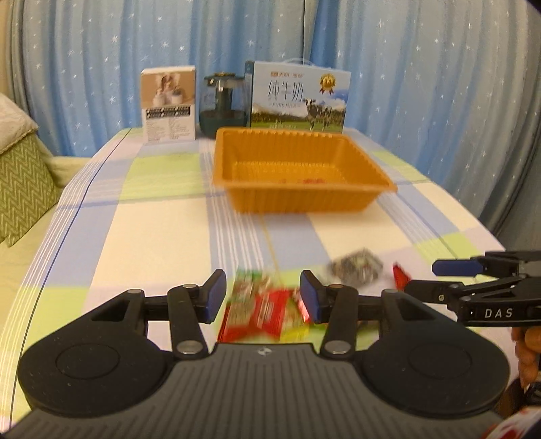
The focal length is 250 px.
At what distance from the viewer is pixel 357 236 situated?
1.137 ft

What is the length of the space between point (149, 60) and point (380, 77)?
2.821ft

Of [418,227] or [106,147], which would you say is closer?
[418,227]

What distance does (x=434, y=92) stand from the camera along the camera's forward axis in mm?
734

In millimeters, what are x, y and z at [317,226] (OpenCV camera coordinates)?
(77, 18, 360)

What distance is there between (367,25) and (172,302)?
969mm

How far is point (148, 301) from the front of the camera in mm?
89

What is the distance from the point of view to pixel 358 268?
267 millimetres

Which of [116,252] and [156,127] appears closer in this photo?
[116,252]

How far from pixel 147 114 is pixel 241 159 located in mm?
273

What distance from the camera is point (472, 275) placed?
17.8cm

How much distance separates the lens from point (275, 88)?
0.576m

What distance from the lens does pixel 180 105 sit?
0.544 metres

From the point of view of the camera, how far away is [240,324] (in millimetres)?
197

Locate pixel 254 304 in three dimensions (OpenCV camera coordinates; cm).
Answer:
(-0.8, 7.5, 20.0)

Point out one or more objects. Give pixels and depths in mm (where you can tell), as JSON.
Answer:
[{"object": "green cushion", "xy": [20, 178]}, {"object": "red packet", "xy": [260, 311], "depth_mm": 195}, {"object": "white box", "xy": [169, 104], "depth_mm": 533}, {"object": "milk carton box", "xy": [297, 98], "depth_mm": 603}, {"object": "orange tray", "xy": [304, 199], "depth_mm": 351}, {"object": "dark glass jar", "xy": [221, 101]}]

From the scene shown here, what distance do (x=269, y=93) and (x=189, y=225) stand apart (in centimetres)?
41.6

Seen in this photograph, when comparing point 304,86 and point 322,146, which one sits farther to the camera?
point 304,86
